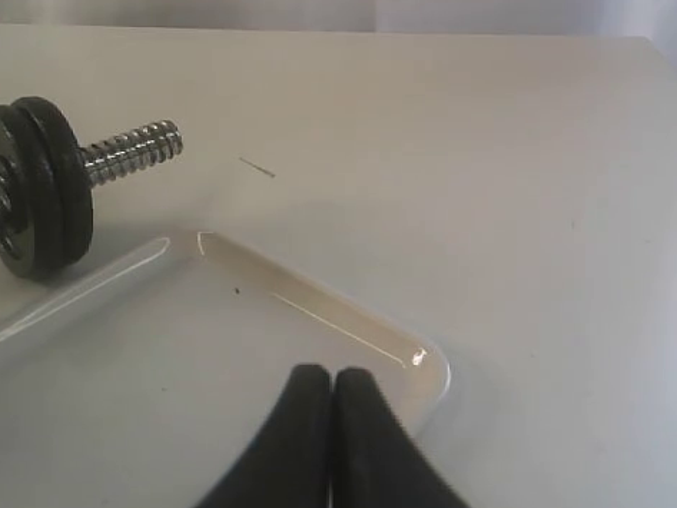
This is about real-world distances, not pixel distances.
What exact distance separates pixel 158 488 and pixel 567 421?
189mm

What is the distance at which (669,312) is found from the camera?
1.311 feet

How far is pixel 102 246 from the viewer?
1.489 ft

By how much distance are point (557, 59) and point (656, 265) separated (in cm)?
33.4

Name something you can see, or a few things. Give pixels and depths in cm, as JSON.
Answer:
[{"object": "empty tray", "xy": [163, 385], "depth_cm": 35.6}, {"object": "black plate", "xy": [73, 198], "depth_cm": 37.9}]

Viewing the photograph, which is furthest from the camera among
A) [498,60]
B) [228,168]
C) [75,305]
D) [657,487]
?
[498,60]

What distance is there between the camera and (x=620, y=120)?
58.8 cm

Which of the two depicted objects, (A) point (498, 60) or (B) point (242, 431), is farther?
(A) point (498, 60)

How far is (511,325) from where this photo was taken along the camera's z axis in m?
0.39

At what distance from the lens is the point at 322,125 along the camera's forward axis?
590 mm

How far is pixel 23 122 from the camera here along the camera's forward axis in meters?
0.38

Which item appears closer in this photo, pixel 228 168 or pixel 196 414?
pixel 196 414

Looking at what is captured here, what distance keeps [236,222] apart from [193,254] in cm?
4.6

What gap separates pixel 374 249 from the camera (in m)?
0.45

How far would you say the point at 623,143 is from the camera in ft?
1.82

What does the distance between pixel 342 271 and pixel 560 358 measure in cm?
13.5

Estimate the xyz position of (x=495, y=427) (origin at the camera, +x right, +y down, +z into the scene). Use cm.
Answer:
(7.4, 8.1, 33.6)

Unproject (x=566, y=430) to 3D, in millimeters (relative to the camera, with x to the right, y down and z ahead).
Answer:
(106, 82, 335)
